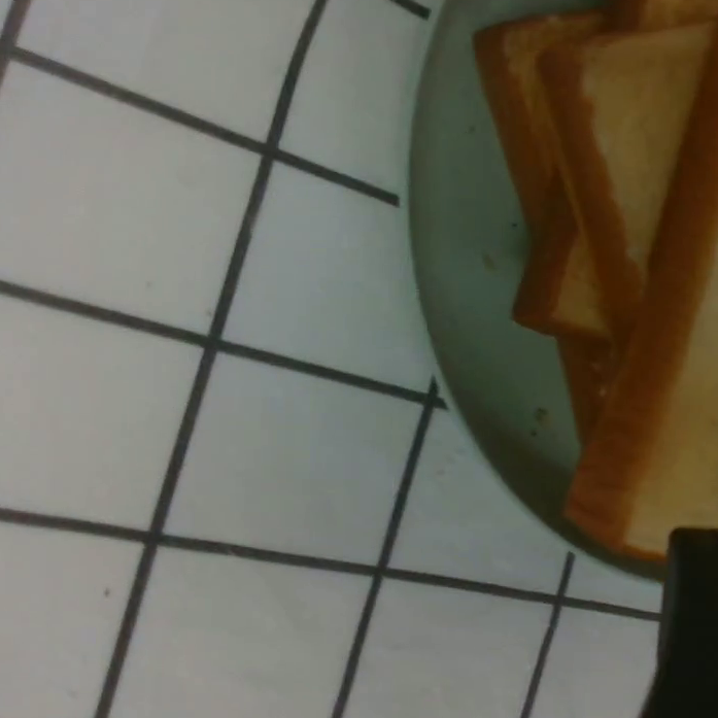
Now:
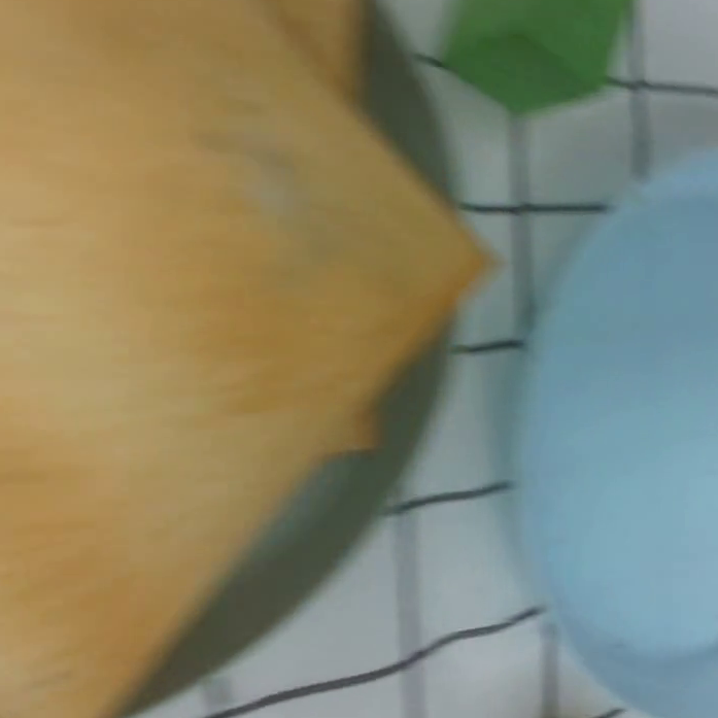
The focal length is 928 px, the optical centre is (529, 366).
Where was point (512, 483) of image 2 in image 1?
out of view
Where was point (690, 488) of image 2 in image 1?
out of view
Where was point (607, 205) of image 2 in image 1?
out of view
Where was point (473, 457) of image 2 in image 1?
out of view
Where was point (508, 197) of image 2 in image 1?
out of view
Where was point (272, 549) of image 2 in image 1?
out of view
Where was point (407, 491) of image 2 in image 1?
out of view
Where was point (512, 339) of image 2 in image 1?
out of view
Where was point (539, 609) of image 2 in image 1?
out of view
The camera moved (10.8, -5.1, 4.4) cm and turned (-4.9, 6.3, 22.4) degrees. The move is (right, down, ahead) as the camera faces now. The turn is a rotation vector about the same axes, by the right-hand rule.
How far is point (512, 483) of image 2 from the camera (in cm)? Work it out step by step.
Match in image 1: out of view, so can't triangulate
Depth by eye ≈ 26.7 cm
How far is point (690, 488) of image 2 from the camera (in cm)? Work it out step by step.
Match in image 1: out of view, so can't triangulate
Depth by eye ≈ 31.6 cm
